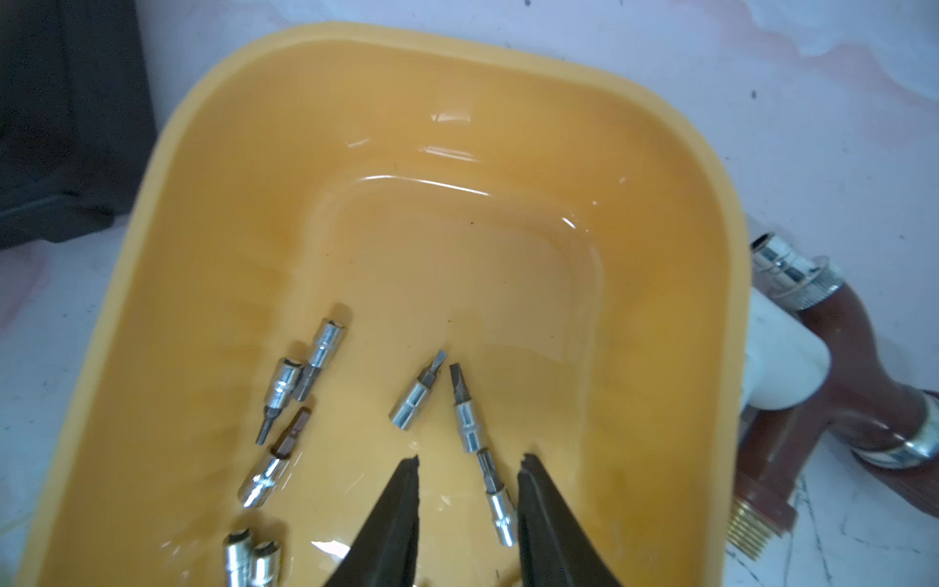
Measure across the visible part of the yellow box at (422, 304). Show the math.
Physical size ≈ 16.6 cm
Edge pixels: (104, 304), (746, 304)
Size in the image = 746 − 104 = 642 px
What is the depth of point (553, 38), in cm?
16.6
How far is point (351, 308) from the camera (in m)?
0.148
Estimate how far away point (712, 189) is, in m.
0.087
